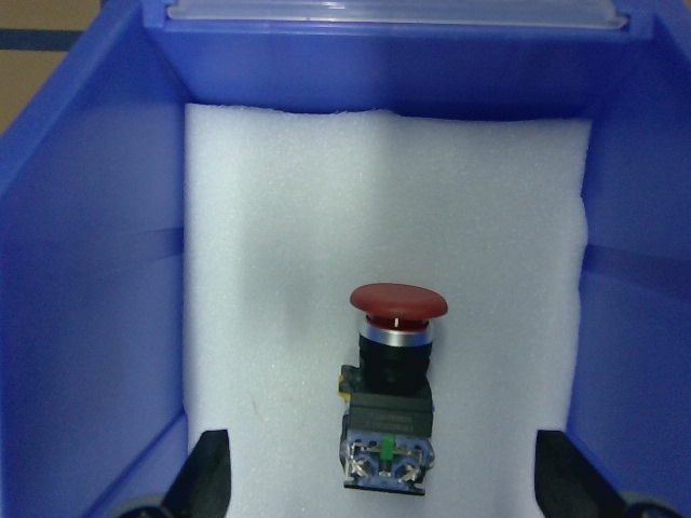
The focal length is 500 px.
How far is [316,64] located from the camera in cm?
18.8

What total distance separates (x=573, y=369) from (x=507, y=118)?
11.2 cm

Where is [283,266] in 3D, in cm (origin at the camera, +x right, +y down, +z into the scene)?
(-2.8, 0.2, 21.9)

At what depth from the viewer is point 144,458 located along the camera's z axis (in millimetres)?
190

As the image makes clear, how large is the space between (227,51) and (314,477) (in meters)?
0.184

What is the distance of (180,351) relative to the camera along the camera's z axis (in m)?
0.223

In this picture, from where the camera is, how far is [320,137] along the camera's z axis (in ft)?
0.697

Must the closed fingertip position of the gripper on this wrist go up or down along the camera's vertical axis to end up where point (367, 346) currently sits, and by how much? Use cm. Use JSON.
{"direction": "up", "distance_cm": 2.4}

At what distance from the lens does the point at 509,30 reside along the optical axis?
17.0cm

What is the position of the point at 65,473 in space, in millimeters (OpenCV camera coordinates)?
(-82, 61, 144)

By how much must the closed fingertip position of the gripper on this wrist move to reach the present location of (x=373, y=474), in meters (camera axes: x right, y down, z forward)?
(-0.003, 0.027, 0.039)

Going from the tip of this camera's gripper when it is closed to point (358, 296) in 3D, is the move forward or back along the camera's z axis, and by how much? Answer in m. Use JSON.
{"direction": "forward", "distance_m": 0.034}

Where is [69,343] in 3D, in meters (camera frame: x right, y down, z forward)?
(-0.081, 0.024, 0.145)

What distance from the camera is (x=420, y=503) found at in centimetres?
22.8

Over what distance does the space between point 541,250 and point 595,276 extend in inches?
0.92

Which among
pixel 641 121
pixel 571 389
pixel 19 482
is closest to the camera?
pixel 19 482

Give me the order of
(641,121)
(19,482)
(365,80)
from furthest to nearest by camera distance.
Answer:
(365,80), (641,121), (19,482)

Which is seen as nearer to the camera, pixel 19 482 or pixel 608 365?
pixel 19 482

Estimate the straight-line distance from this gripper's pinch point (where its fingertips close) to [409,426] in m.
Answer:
0.036

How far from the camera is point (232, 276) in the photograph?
22.0cm

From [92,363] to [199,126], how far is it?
107mm

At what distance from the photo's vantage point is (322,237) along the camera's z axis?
217 millimetres

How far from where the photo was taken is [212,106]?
8.34 inches

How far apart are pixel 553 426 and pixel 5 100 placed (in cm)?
30.3

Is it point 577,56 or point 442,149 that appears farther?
point 442,149

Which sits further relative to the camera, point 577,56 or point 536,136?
point 536,136

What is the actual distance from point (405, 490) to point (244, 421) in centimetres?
7.8
